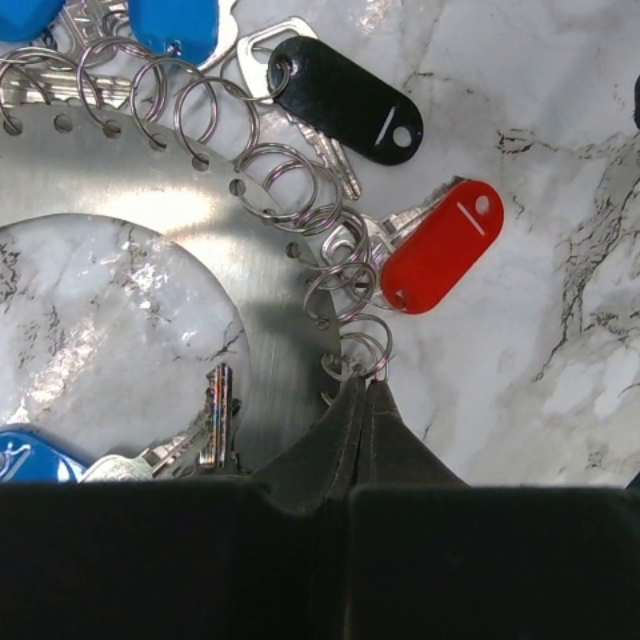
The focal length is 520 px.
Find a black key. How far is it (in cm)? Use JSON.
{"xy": [331, 92], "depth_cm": 14.8}
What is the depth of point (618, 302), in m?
0.186
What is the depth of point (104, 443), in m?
0.151
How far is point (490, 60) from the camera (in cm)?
16.2
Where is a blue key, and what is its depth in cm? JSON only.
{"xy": [15, 454], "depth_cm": 14.2}
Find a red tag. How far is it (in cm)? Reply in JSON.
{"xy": [423, 270], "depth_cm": 16.3}
